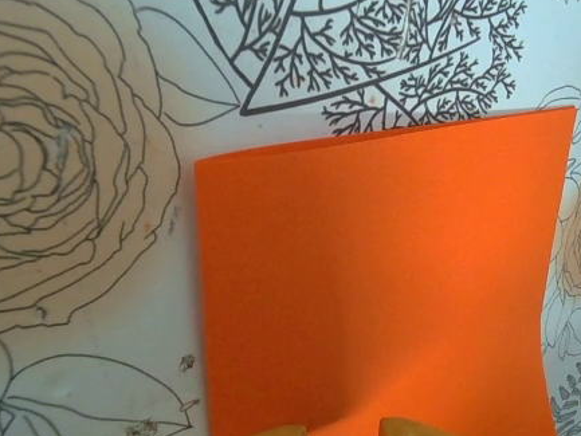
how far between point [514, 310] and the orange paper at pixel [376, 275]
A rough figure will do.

My estimate is 5cm.

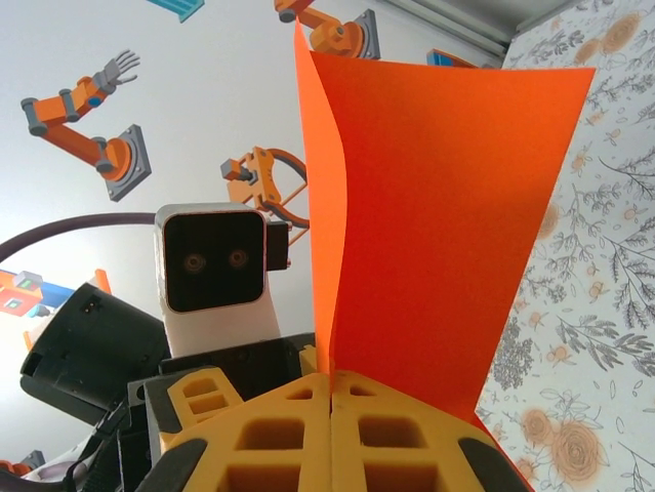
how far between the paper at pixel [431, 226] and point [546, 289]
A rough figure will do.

My estimate is 34cm.

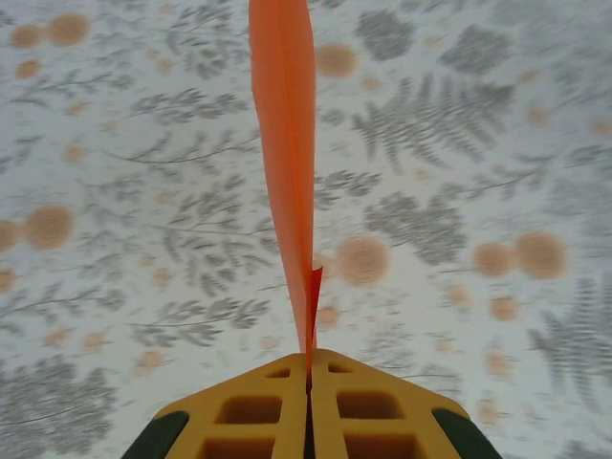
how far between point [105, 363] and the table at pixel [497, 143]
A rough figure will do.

My estimate is 37cm.

